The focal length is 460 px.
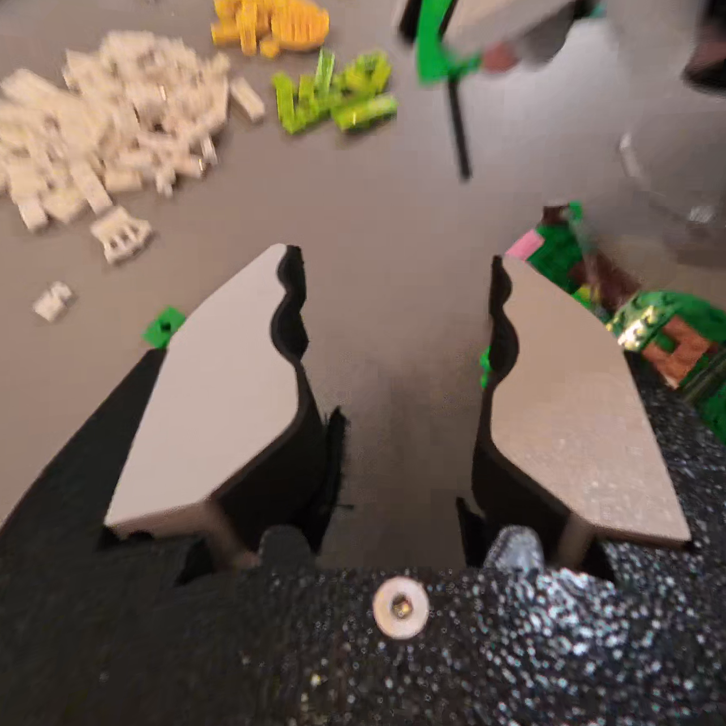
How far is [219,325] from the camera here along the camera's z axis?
98 mm

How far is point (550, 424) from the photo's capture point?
2.98 inches

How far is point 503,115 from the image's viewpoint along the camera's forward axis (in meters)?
0.214

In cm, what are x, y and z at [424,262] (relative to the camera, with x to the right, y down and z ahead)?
(2.8, -4.7, 19.5)

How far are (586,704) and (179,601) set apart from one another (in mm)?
42

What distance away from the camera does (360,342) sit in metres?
0.187

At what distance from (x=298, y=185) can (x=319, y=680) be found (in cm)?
19.9

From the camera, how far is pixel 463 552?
0.543 feet

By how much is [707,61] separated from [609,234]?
0.075m

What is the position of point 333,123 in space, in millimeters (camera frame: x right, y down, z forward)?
(-15, -126, 219)

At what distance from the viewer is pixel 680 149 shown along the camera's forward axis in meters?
0.203

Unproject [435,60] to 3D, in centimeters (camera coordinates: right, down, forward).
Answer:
(1.6, -6.7, 9.0)

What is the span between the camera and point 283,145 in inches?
8.52

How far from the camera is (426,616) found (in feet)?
0.178

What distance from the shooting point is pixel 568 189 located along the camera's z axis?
20.1 centimetres
